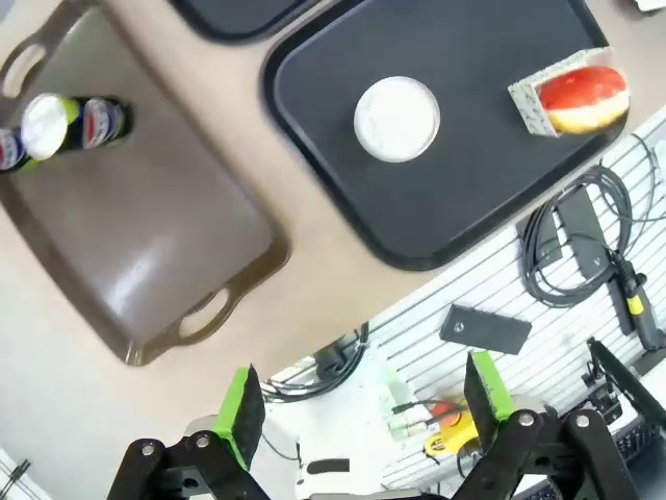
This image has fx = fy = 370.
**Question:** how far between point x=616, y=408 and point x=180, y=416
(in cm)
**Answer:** approximately 82.2 cm

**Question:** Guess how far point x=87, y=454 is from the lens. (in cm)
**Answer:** approximately 55.6 cm

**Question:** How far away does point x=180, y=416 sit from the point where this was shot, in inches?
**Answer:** approximately 19.1 in

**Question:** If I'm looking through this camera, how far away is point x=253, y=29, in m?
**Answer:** approximately 0.294 m

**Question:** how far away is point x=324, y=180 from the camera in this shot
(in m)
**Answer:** approximately 0.351 m

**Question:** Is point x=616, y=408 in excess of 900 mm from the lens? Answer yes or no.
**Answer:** no

